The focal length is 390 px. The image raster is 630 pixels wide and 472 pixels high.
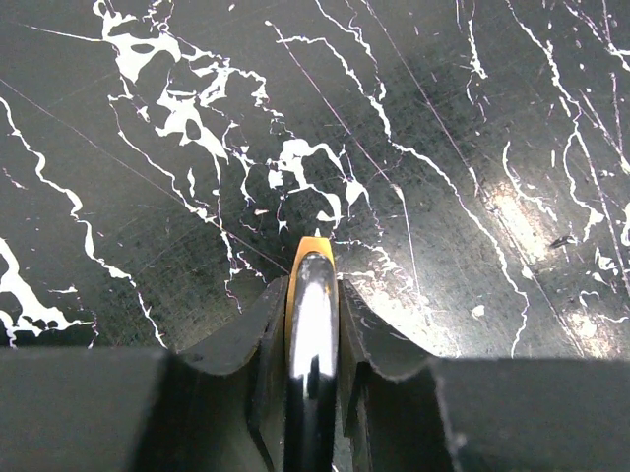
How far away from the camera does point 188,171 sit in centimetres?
16.4

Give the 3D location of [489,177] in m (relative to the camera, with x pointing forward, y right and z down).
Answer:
(0.167, 0.076, -0.027)

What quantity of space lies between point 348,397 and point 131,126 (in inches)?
5.77

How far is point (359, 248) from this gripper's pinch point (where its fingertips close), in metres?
0.03

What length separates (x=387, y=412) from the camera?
0.05 metres

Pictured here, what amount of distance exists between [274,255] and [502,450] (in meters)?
0.14

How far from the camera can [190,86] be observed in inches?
6.56

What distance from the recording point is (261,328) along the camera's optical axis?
0.307 ft

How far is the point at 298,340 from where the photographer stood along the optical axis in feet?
0.29

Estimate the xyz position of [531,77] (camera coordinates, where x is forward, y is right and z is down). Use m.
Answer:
(0.170, 0.096, -0.073)

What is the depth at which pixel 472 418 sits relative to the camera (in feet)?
0.10

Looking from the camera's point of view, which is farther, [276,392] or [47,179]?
[47,179]

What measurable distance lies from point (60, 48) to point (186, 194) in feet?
0.28

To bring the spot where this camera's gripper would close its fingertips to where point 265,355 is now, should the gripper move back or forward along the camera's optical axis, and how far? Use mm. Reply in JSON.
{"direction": "back", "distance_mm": 71}

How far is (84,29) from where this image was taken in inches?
6.57

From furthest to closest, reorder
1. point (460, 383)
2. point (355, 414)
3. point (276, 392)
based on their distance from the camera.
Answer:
1. point (276, 392)
2. point (355, 414)
3. point (460, 383)

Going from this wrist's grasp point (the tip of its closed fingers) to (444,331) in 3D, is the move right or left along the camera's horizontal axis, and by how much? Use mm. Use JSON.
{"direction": "right", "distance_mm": 56}

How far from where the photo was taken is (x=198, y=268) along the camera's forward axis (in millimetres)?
162

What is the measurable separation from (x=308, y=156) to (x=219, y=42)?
65 mm

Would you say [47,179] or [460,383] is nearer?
[460,383]

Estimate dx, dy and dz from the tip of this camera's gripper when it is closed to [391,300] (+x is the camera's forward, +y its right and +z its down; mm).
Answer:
(14, 34, 7)

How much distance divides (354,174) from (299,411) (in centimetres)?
10.9

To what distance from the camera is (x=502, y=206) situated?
0.547ft

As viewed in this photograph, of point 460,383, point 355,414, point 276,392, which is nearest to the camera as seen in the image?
point 460,383

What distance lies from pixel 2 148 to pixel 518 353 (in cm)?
23.8

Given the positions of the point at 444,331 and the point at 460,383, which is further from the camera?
the point at 444,331

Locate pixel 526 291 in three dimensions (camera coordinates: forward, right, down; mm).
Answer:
(165, 91, 22)
